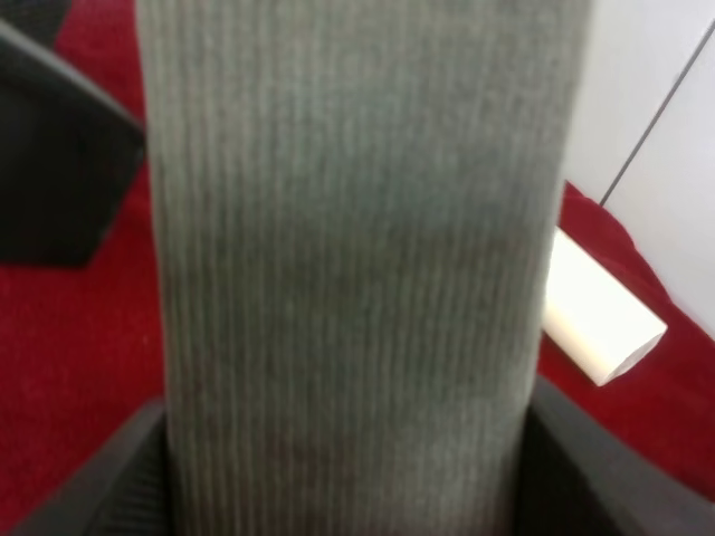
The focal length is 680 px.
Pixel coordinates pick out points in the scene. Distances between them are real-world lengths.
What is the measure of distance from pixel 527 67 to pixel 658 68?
0.381m

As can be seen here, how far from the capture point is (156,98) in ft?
0.257

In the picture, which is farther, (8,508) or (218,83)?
(8,508)

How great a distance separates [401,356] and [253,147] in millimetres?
32

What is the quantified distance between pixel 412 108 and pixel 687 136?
0.383 meters

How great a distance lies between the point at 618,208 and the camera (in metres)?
0.473

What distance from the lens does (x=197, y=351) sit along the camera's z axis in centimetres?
8.8

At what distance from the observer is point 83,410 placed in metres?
0.327

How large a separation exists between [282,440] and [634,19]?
41.2cm

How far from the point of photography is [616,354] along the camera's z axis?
1.191 feet

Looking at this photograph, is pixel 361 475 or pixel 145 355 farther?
pixel 145 355

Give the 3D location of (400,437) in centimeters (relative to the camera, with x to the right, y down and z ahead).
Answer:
(0.5, 2.1, 9.3)

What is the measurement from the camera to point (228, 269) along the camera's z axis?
0.084 metres

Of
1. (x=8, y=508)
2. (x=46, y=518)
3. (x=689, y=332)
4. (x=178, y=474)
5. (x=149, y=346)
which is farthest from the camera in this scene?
(x=689, y=332)

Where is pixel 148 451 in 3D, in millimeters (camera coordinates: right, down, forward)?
(-29, 22, 92)

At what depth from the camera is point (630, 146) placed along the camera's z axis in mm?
448

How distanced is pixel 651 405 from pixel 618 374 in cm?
2.4

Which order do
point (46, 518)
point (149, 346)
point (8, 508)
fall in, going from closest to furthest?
point (46, 518), point (8, 508), point (149, 346)

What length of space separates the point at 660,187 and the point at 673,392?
13.2 centimetres

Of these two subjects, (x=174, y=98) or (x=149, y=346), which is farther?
(x=149, y=346)

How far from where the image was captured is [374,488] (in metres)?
0.095

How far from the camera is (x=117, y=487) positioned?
8.3cm

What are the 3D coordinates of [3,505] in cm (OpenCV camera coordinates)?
(-15.5, 9.5, 29.7)
